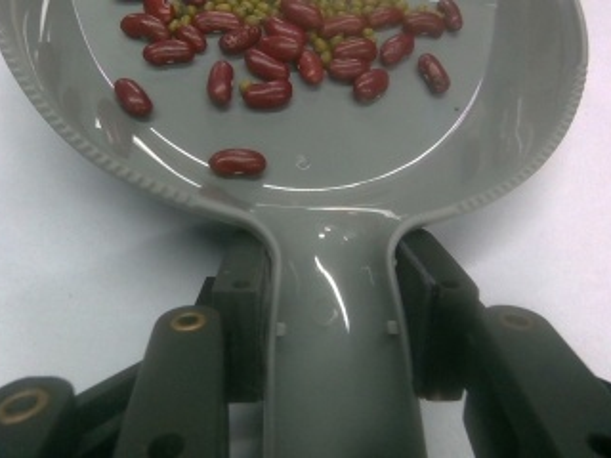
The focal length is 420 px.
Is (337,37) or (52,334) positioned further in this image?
(337,37)

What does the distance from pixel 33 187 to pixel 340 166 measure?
8.9 cm

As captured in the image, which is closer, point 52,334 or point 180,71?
point 52,334

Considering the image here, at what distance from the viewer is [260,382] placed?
75 millimetres

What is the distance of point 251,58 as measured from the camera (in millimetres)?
127

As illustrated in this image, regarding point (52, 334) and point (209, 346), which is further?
point (52, 334)

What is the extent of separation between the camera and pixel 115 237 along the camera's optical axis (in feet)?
0.38

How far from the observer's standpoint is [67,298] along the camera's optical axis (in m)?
0.10

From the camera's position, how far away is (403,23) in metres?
0.15

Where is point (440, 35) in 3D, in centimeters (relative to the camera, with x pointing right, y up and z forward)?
(4.6, 6.7, 14.5)

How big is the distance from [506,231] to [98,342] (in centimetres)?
12.5

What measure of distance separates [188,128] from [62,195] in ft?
0.14

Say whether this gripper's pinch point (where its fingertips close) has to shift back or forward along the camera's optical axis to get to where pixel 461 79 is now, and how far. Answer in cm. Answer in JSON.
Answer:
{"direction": "forward", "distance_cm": 2.4}

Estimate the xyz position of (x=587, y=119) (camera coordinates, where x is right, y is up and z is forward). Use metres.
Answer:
(0.109, 0.043, 0.164)

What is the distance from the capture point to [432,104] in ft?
0.43

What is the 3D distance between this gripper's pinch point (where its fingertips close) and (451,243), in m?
0.04

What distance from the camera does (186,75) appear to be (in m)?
0.13

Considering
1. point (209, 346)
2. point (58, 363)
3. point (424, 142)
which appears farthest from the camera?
point (424, 142)

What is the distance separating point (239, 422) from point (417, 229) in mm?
57

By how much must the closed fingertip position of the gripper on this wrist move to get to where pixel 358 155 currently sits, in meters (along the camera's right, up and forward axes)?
(0.010, 0.029, 0.007)

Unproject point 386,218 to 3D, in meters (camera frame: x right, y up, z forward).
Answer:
(0.019, 0.003, 0.101)

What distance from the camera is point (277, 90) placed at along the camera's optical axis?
122 mm

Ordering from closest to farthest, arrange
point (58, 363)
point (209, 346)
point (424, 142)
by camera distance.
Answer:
point (209, 346) → point (58, 363) → point (424, 142)

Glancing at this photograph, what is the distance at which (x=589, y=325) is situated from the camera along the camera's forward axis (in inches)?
4.97

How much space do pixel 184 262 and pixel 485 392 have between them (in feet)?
0.26

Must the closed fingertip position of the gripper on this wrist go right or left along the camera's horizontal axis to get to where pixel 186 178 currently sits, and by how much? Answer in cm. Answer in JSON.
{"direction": "left", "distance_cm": 3.7}

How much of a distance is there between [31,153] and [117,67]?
1.45 inches
